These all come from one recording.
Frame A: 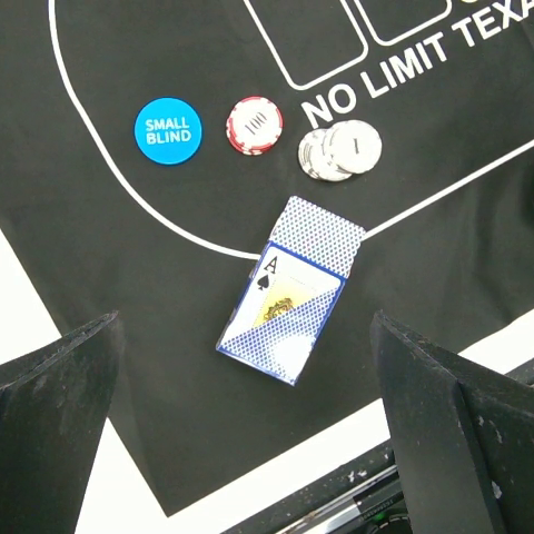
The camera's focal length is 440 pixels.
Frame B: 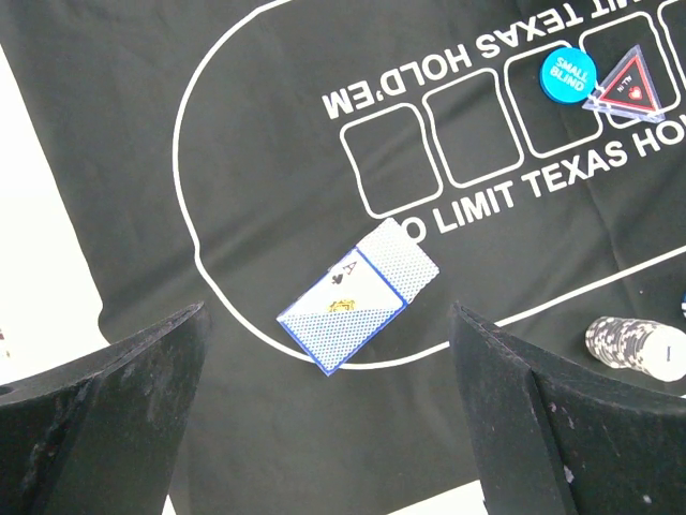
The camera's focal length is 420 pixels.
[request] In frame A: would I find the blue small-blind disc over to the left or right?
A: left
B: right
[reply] A
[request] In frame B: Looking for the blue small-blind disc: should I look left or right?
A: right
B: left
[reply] A
